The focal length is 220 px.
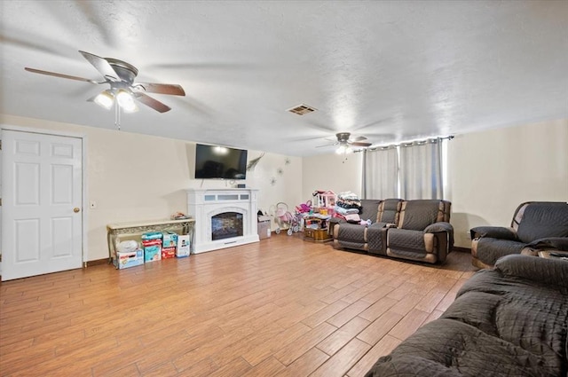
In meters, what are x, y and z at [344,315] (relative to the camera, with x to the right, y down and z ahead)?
(0.58, 1.22, 2.15)

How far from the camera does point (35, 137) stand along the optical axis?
10.8 feet

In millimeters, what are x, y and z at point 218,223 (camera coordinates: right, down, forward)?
(-1435, 781, 4914)

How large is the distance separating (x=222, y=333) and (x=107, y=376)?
30.0 inches

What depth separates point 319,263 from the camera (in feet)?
12.2

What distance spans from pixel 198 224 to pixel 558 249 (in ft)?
17.0

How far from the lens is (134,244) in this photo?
3713 mm

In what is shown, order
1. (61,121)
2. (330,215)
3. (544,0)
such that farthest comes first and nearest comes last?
(330,215) → (61,121) → (544,0)

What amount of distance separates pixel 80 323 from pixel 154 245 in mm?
1948

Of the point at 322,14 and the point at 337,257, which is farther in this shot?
the point at 337,257

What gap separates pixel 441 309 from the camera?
2217 mm

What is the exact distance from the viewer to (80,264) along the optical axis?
3586mm

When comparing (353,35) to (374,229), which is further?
(374,229)

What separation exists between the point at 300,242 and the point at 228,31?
14.7 feet

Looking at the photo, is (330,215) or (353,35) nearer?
(353,35)

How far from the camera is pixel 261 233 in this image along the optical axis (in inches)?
223

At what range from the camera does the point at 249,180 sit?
5.80 meters

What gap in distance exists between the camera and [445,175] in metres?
4.48

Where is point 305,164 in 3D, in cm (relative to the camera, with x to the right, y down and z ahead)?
(68, -75, 700)

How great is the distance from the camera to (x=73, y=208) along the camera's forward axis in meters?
3.57

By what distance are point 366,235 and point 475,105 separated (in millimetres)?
2502

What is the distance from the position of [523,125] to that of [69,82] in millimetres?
6235

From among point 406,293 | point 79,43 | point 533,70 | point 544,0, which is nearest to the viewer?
point 544,0
